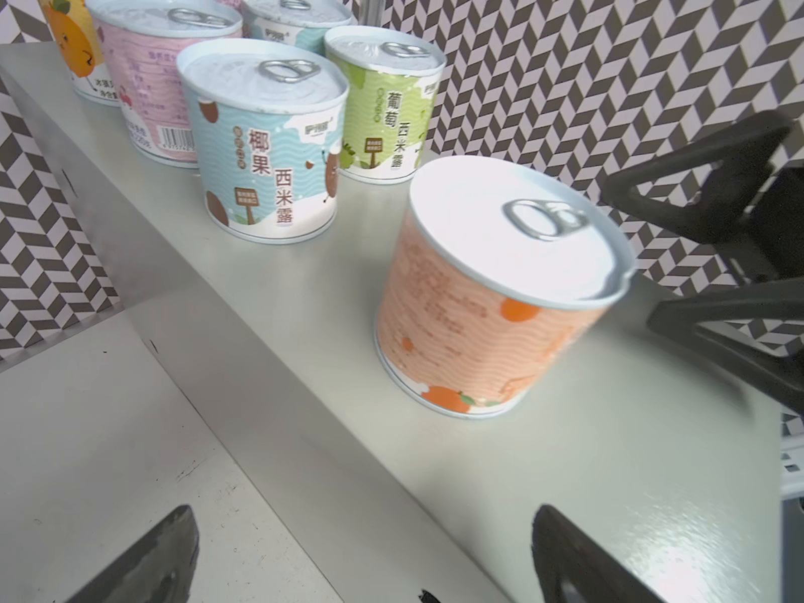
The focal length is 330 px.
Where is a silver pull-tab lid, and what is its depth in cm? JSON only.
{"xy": [554, 218], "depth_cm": 11.7}
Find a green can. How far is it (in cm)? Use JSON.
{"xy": [390, 64], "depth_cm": 19.2}
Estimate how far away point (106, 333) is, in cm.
51.8
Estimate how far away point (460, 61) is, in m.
0.606
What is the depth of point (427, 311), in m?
0.110
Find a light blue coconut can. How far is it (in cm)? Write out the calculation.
Pixel: (266, 95)
Edge pixels: (194, 134), (340, 149)
Apparent size = √((340 − 194)² + (149 − 134)²) = 147 px
True size ≈ 6.7 cm
Depth = focal length × true size / apparent size = 330 × 6.7 / 147 = 15.0 cm
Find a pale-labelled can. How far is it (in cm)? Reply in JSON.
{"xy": [514, 262], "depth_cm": 9.8}
